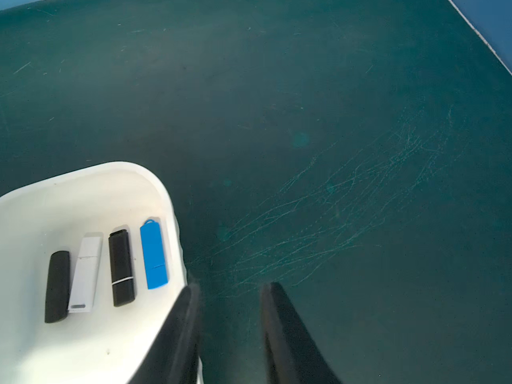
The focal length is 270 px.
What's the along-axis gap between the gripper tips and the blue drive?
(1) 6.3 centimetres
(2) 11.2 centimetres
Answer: 2
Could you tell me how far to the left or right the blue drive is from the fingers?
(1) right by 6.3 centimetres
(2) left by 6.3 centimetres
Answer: 2
